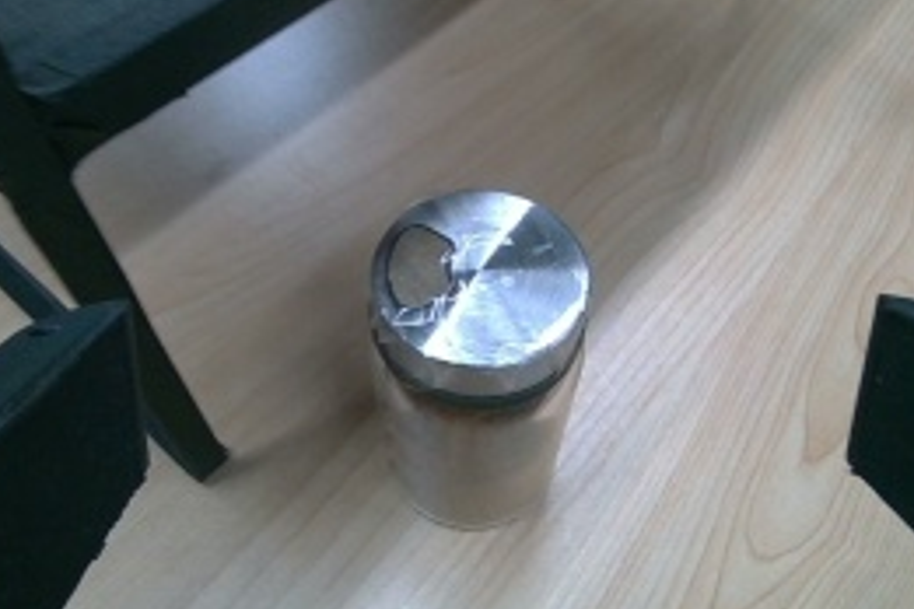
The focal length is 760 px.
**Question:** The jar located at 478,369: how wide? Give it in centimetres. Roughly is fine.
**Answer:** Approx. 7 centimetres

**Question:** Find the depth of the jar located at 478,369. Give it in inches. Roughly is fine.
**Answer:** Approx. 9 inches

